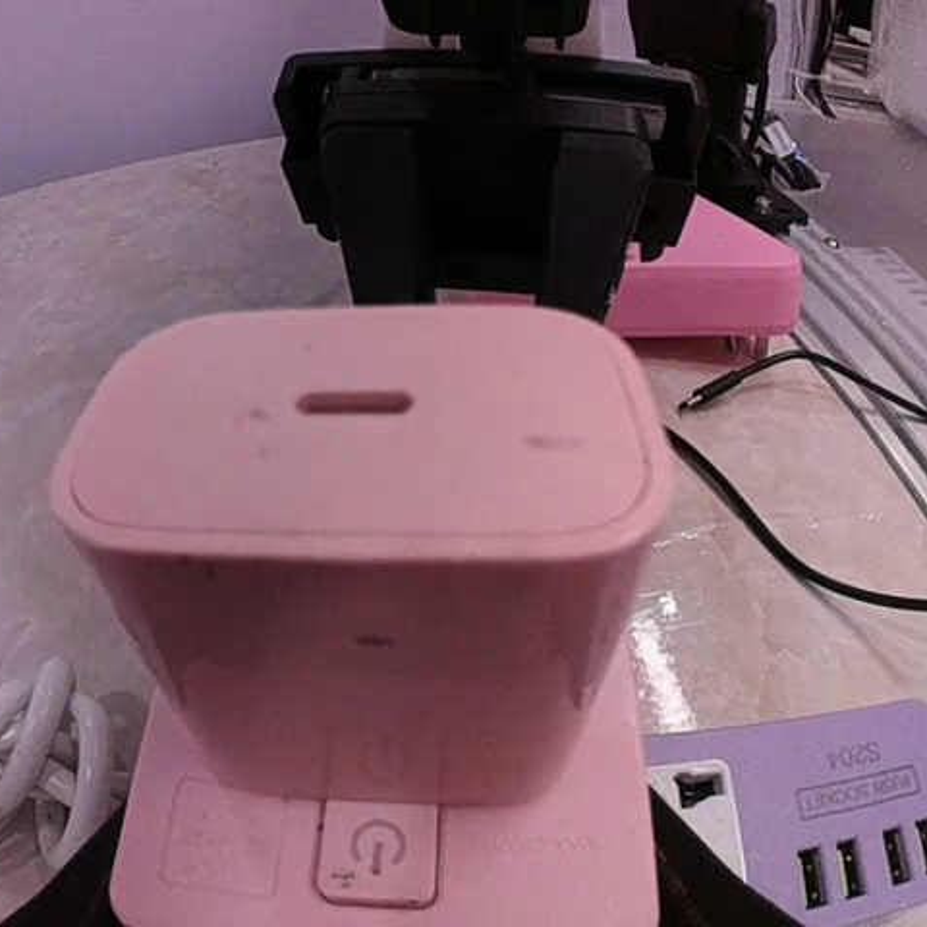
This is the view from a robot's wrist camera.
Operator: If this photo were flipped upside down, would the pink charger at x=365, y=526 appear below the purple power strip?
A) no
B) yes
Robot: B
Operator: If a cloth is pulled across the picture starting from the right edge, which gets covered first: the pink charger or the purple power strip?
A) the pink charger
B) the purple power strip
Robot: B
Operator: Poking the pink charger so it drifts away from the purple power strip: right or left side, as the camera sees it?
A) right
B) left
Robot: A
